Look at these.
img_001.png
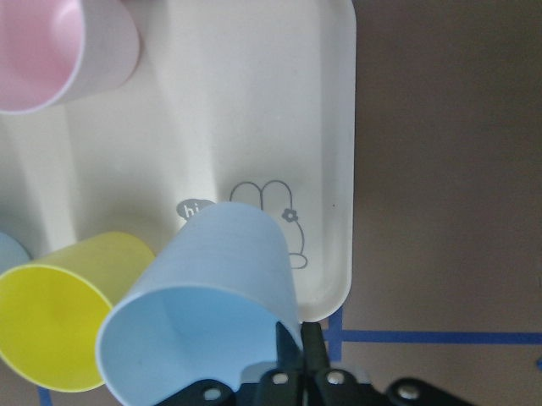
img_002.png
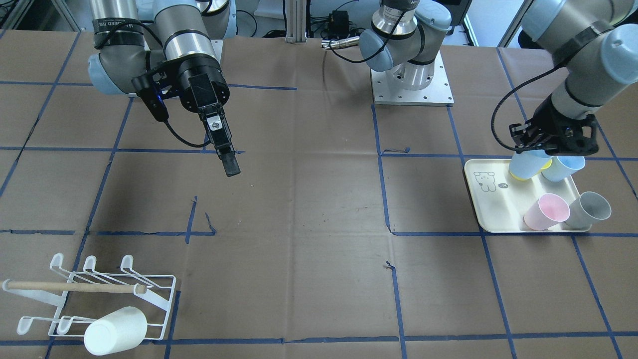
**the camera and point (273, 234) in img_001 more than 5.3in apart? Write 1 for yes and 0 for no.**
1

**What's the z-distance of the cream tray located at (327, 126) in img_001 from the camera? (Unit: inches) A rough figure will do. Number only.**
10

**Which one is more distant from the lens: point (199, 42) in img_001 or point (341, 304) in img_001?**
point (341, 304) in img_001

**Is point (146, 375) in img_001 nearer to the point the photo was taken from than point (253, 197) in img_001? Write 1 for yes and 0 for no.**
1

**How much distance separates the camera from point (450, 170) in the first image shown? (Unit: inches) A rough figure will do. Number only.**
10

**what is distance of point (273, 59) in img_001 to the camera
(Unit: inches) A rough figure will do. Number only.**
10

